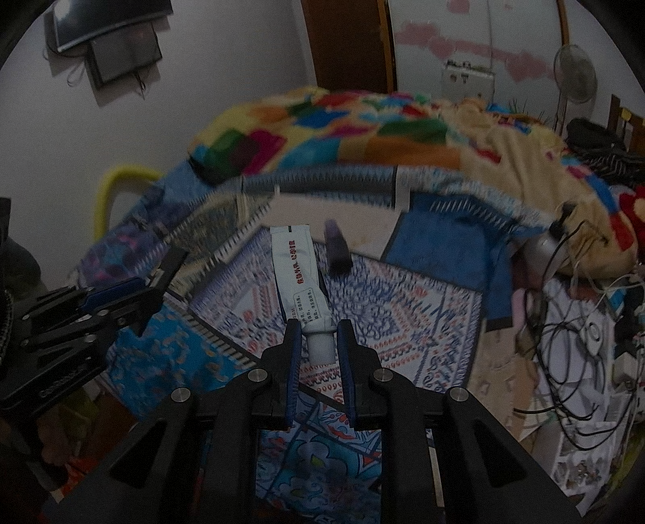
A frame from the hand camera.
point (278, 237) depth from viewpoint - 165 millimetres.
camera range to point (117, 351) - 275 millimetres.
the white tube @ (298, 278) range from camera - 142 millimetres.
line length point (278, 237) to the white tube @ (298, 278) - 38 millimetres.
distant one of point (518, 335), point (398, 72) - Point (398, 72).
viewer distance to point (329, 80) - 2119 millimetres.
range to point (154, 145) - 999 millimetres.
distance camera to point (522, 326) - 250 millimetres.
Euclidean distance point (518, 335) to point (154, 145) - 1545 millimetres.
